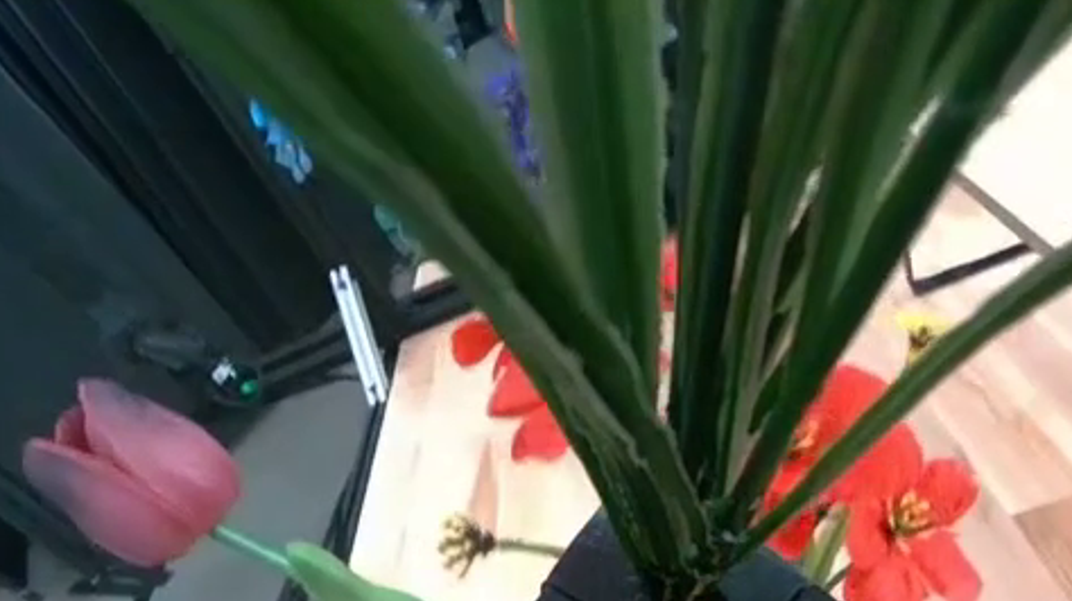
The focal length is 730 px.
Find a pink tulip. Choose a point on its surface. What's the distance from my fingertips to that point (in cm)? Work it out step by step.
Where the fingertips would meet: pixel (669, 518), depth ≈ 10.9 cm
Pink tulip: pixel (134, 471), depth ≈ 17.4 cm
Forward = object depth - fingertip depth = 17.4 - 10.9 = 6.5 cm
Right of the fingertips ≈ -12.2 cm
Down from the fingertips ≈ 0.0 cm
Total distance = sqrt(forward^2 + right^2 + down^2) = sqrt(6.5^2 + (-12.2)^2 + 0.0^2) = 13.8 cm
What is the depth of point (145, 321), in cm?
80.3
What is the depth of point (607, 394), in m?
0.071
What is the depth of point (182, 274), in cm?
251.1
